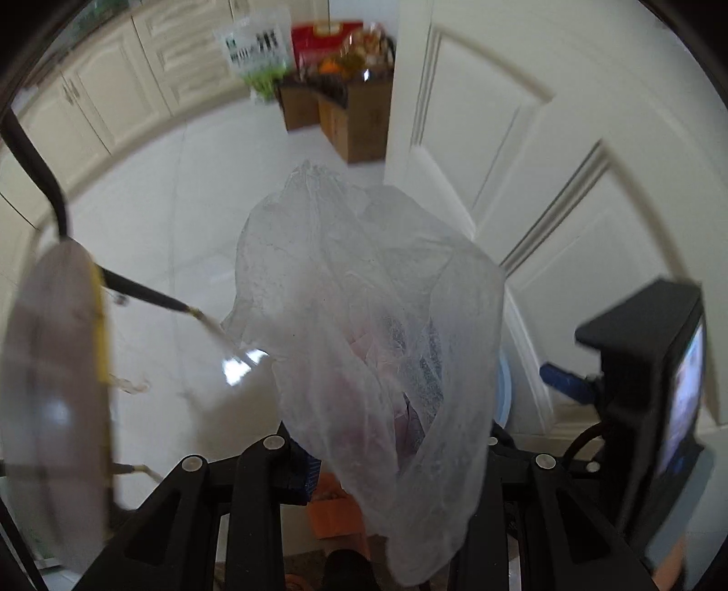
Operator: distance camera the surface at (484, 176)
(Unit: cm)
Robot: 29.5
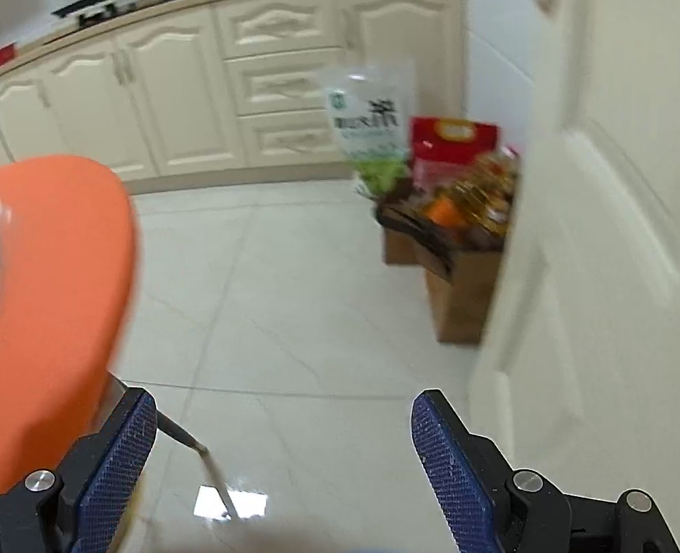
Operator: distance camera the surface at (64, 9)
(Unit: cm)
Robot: 123.5
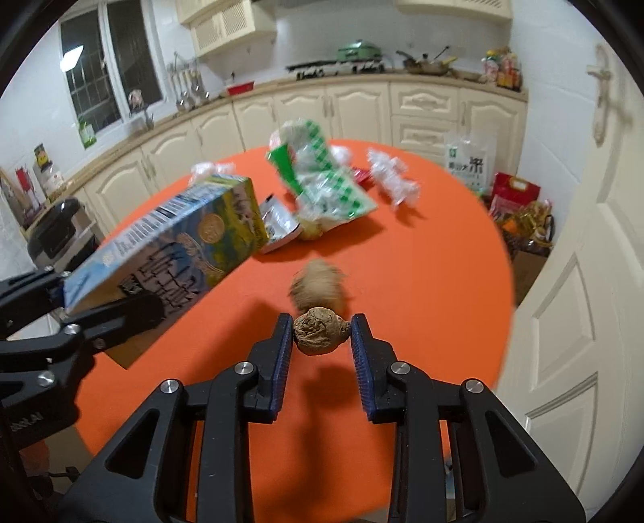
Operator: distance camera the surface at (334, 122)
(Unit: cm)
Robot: 147.7
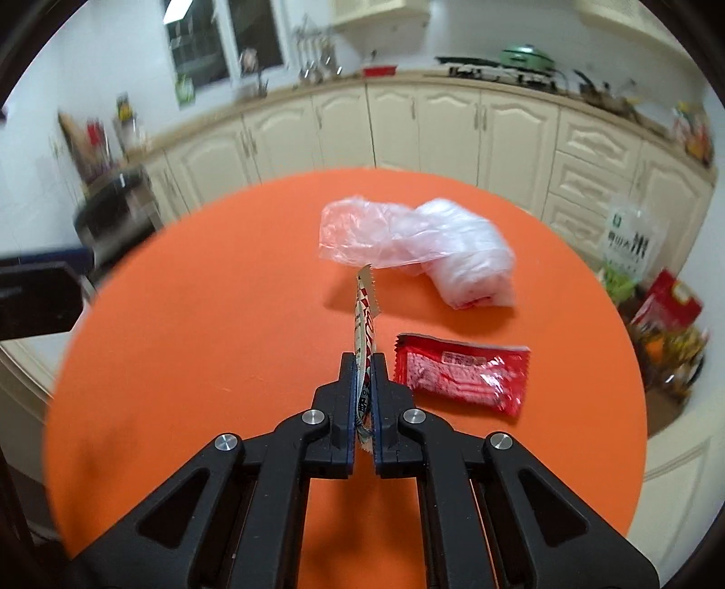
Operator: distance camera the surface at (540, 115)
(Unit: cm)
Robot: 88.9
